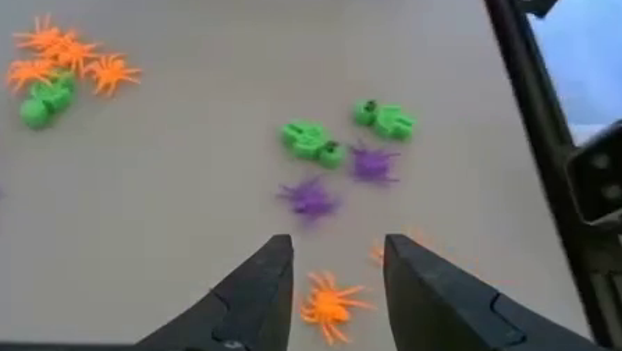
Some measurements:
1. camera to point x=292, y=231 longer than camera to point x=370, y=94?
no
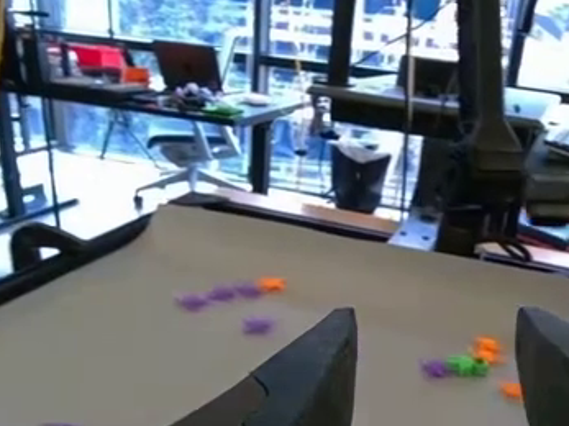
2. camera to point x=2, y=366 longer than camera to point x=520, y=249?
no
